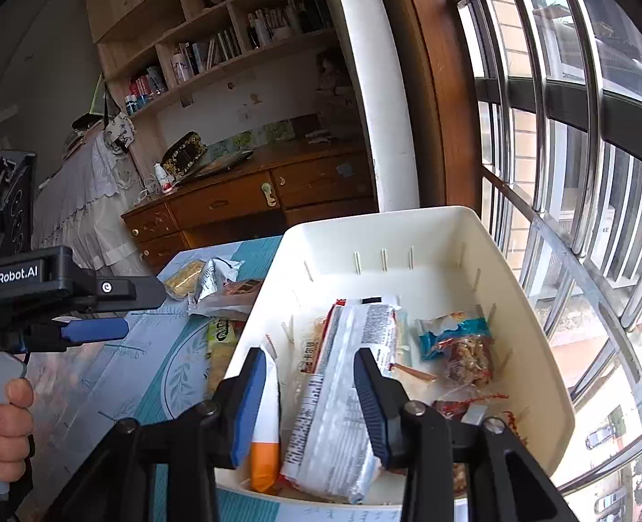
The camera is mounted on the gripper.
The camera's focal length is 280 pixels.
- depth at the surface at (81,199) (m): 1.099
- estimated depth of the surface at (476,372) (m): 0.203
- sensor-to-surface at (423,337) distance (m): 0.270
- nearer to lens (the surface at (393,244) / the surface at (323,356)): surface at (323,356)
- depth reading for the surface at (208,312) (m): 0.307
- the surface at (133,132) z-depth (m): 1.103
